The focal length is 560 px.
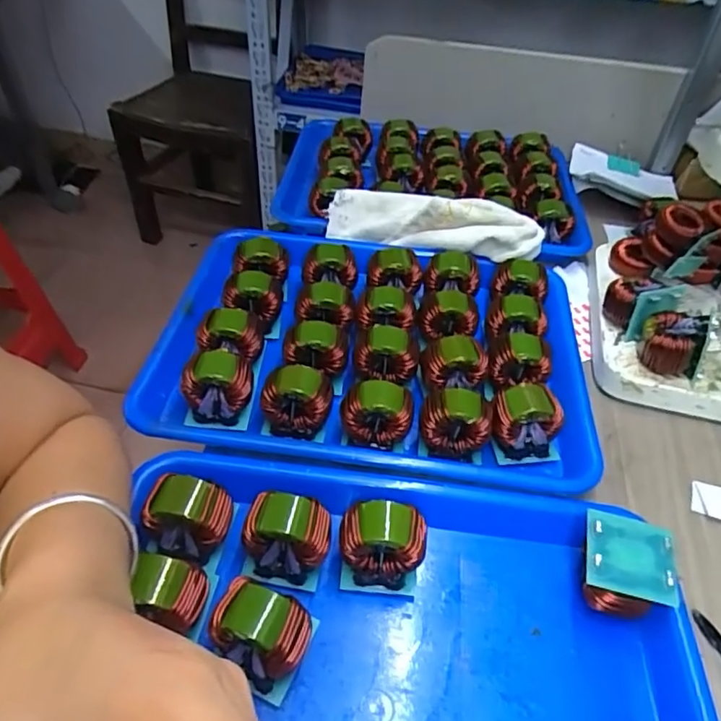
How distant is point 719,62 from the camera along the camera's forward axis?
2.025 feet

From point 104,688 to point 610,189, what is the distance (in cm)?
66.6

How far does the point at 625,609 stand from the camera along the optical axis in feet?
1.02

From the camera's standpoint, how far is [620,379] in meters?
0.45

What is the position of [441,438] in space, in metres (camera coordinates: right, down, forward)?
(0.057, 0.055, 0.392)

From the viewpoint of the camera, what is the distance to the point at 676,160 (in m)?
0.70

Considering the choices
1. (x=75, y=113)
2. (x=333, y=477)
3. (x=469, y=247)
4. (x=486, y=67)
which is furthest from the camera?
(x=75, y=113)

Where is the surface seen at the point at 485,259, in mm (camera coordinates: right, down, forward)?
(118, -95, 530)

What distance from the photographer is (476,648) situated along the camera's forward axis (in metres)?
0.32

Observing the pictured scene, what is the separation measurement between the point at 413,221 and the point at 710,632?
38.9 centimetres

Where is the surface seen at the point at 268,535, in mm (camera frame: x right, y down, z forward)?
(-50, 96, 308)

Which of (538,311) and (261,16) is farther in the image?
(261,16)

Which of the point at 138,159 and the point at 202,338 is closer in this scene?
the point at 202,338

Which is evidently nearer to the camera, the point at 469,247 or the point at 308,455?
the point at 308,455

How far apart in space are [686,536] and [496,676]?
0.17m

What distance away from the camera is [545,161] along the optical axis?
0.65 m

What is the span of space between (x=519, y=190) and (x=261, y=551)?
0.47 metres

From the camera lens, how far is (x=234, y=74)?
6.038 ft

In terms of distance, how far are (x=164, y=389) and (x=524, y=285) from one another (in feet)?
1.01

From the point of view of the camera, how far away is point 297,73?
1591 millimetres

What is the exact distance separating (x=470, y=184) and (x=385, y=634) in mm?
466

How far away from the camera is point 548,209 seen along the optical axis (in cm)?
57.3

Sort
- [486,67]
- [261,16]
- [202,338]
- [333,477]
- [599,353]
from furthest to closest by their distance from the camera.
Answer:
[261,16] → [486,67] → [599,353] → [202,338] → [333,477]
